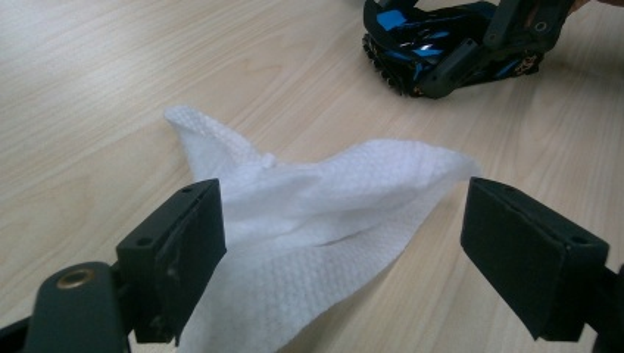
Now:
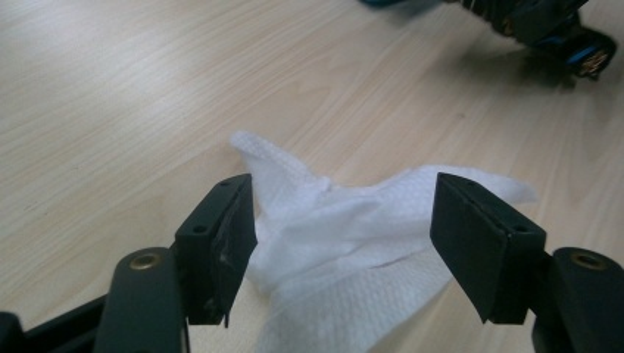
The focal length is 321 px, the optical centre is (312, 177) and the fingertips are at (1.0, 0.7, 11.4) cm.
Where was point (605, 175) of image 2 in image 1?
[547, 155]
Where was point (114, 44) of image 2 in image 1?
[39, 11]
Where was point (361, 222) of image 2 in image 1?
[301, 198]
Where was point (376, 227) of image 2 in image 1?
[316, 202]
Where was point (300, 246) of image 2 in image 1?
[234, 223]
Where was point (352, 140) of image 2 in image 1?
[302, 118]
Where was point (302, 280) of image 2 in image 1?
[233, 258]
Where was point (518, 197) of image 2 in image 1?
[465, 172]
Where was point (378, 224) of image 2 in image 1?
[320, 199]
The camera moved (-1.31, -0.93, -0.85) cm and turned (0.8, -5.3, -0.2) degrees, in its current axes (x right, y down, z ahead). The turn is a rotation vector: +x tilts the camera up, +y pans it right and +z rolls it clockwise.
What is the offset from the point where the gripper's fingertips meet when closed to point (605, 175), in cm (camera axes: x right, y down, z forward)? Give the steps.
Same point in image 1: (547, 155)
Lens distortion: small
Corrected for the turn = (547, 155) rotated by (-0.8, 5.3, 0.2) degrees = (596, 159)
Disparity in y = 159 − 175 = -16 px
Pixels from centre = 159 − 177 = -18 px
Depth = (focal length × move down − pixels from centre × move ahead) / disparity = (321 × (-0.93) − (-18) × (-0.85)) / (-16) = (-298.53 − 15.3) / (-16) = -313.83 / (-16) = 19.6 cm
Right of the camera ≈ 18.1 cm
Down from the camera ≈ -0.1 cm
From the fingertips = (right, down, depth) − fingertips = (18.1, -0.1, 19.6) − (1.0, 0.7, 11.4) = (17.1, -0.8, 8.2) cm
Between the fingers? no
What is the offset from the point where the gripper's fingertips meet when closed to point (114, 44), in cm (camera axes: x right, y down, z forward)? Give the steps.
Same point in image 1: (39, 11)
Lens distortion: small
Corrected for the turn = (39, 11) rotated by (-0.8, 5.3, 0.2) degrees = (89, 27)
Disparity in x = 89 − 114 = -25 px
Pixels from centre = 89 − 312 = -223 px
Depth = (focal length × move right − pixels from centre × move ahead) / disparity = (321 × (-1.31) − (-223) × (-0.85)) / (-25) = (-420.51 − 189.55) / (-25) = -610.06 / (-25) = 24.4 cm
Right of the camera ≈ -15.3 cm
Down from the camera ≈ -10.2 cm
From the fingertips = (right, down, depth) − fingertips = (-15.3, -10.2, 24.4) − (1.0, 0.7, 11.4) = (-16.3, -10.9, 13.0) cm
Between the fingers? no
